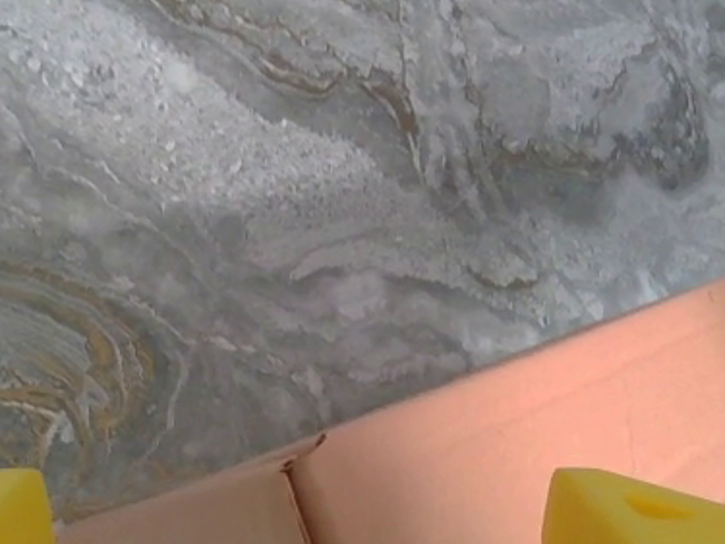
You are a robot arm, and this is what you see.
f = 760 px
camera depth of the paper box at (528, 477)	5 inches
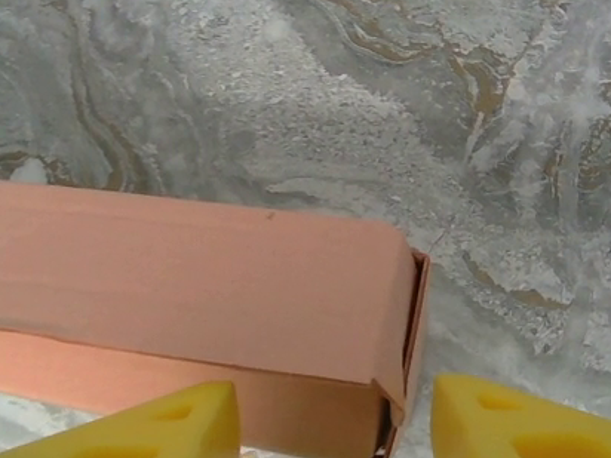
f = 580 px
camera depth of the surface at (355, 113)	9 inches
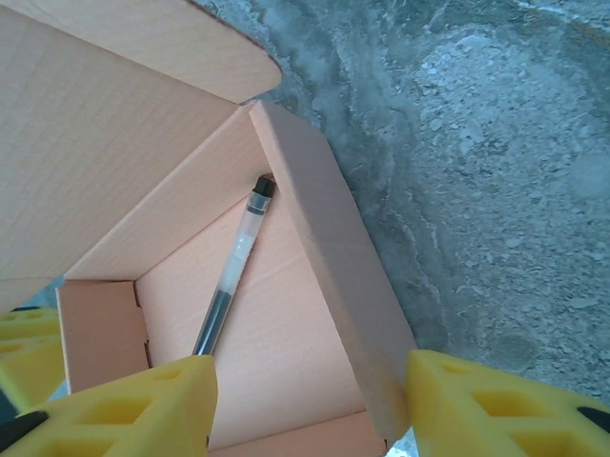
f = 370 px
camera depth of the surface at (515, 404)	3 inches
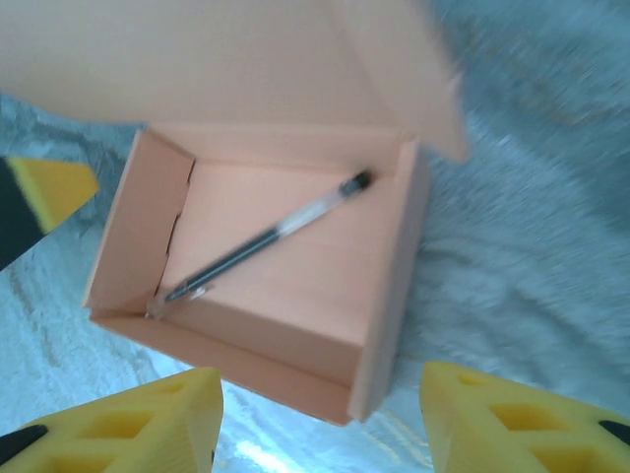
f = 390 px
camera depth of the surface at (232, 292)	8 inches
